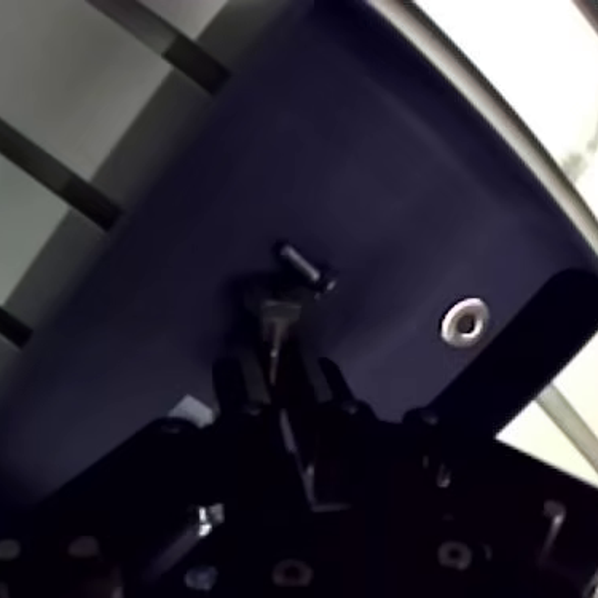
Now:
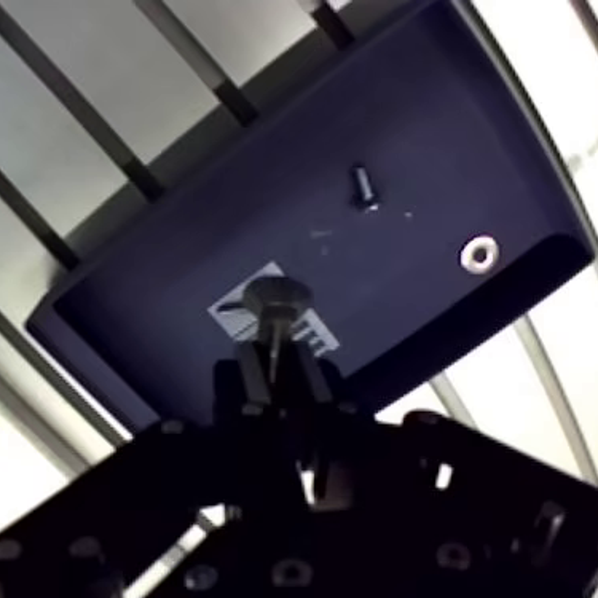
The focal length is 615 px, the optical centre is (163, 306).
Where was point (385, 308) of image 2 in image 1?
hidden
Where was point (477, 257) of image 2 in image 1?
[462, 327]
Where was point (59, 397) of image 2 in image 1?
out of view
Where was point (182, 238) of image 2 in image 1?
[69, 388]
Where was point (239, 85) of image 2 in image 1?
[89, 177]
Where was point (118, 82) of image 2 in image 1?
out of view
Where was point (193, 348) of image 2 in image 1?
hidden
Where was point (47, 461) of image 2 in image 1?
out of view
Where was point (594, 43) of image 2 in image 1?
out of view
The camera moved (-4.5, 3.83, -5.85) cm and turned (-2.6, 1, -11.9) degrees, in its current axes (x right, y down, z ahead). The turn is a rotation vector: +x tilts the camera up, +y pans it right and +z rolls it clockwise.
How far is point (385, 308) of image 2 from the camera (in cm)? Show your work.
In image 1: hidden, so can't triangulate
Depth by eye ≈ 25.4 cm
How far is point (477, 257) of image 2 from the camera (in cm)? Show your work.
In image 1: (462, 327)
Lens distortion: too large to triangulate
Depth by eye ≈ 23.8 cm
